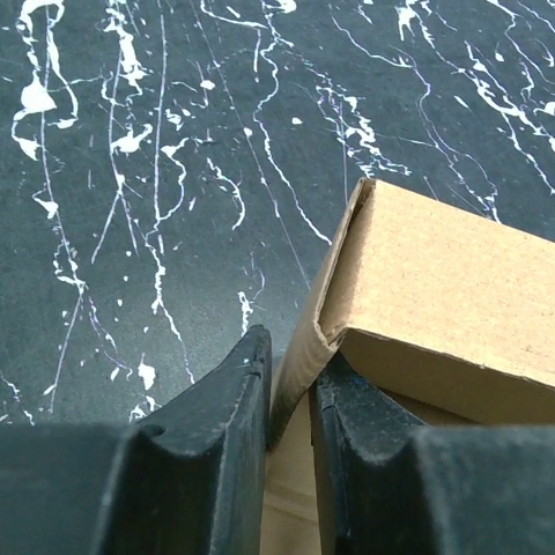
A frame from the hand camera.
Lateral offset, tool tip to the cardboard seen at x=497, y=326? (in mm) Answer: right: 43 mm
